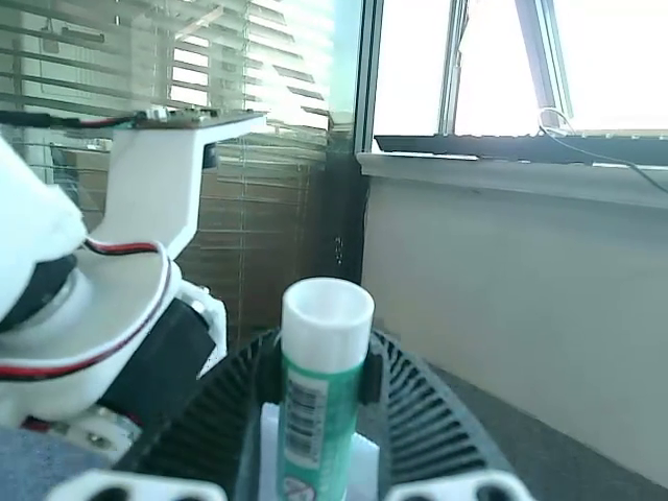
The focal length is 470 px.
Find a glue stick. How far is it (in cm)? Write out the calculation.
Pixel: (324, 367)
Endpoints: (284, 387), (357, 392)
Size in pixels = sqrt((357 - 284)^2 + (392 - 387)^2) = 73 px
Real size: about 1.8 cm
Depth = focal length * real size / size in pixels = 470 * 1.8 / 73 = 11.6 cm
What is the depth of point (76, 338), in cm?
11.8
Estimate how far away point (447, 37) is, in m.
0.768
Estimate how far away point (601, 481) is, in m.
0.405
